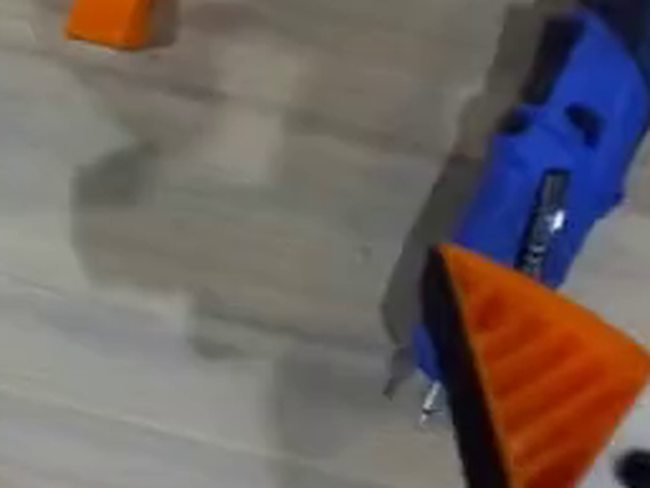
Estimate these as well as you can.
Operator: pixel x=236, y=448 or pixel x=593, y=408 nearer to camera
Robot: pixel x=593, y=408
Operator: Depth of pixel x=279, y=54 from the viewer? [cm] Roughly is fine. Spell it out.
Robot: thirty-eight centimetres
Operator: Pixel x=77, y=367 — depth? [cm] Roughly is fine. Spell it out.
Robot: forty centimetres
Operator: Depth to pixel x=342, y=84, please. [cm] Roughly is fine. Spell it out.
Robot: thirty-nine centimetres
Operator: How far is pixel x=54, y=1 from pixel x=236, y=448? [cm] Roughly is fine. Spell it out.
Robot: twenty-one centimetres
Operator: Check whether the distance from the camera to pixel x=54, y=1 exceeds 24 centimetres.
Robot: yes
